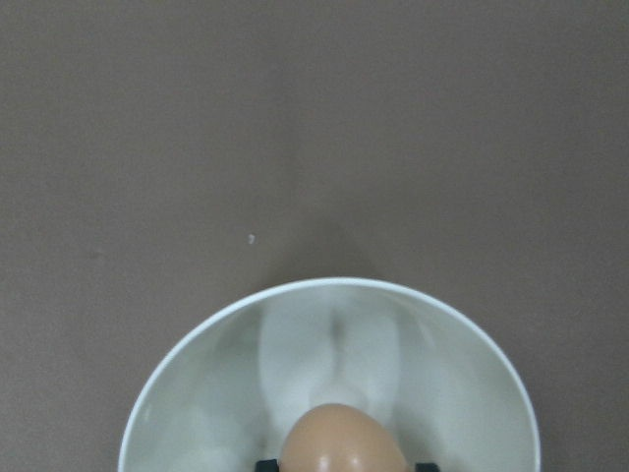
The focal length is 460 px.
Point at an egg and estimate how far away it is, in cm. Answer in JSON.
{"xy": [335, 438], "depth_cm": 14.5}
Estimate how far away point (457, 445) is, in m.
0.167
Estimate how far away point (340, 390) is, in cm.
17.7
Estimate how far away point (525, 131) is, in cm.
16.5
